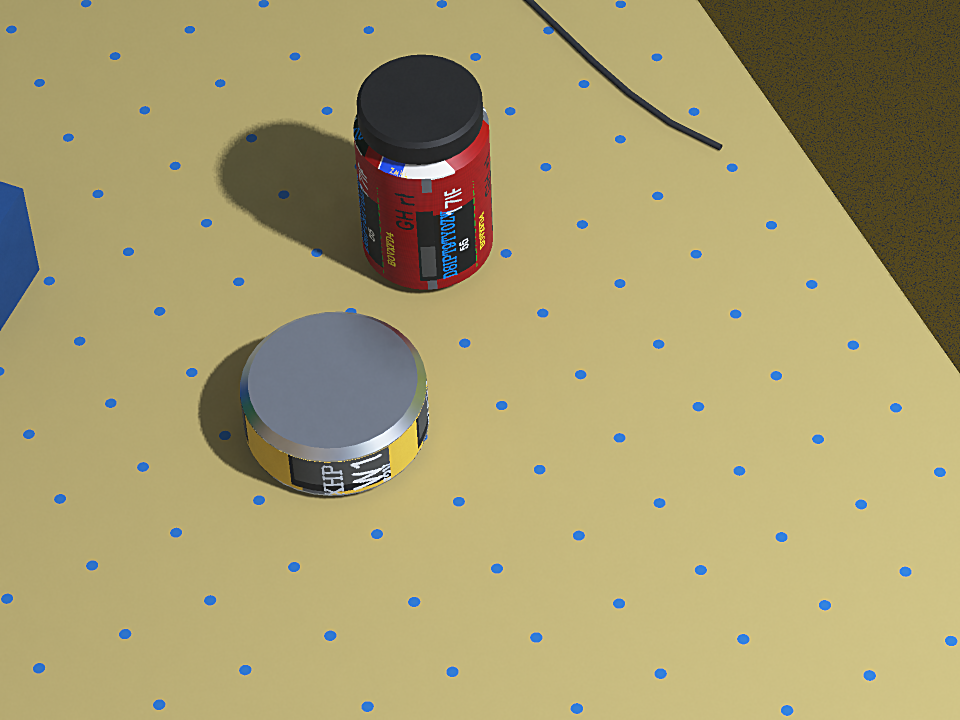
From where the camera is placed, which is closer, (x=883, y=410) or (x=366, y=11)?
(x=883, y=410)

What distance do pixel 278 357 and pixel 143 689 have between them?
168 mm

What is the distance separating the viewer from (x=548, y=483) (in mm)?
1554

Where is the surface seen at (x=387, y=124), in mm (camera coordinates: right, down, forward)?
(-42, -106, 1547)

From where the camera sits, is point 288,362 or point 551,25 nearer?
point 288,362

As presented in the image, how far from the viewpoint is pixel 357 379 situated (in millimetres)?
1549

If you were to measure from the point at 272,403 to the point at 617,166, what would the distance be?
23.4 centimetres

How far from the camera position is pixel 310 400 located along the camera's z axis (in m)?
1.542

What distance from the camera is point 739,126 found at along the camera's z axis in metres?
1.682

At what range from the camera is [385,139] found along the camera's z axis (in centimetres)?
154.3

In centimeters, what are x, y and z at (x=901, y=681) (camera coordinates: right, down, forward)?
(18.3, 14.0, 148.5)

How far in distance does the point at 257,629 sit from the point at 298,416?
99 mm

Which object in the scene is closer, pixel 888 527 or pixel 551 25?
pixel 888 527

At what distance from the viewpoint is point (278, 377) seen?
1551 mm

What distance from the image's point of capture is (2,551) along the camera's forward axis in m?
1.539

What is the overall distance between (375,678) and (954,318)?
1.174 m

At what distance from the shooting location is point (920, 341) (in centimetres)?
159.8

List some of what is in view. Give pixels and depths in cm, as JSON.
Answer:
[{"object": "jar", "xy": [423, 172], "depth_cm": 155.3}]
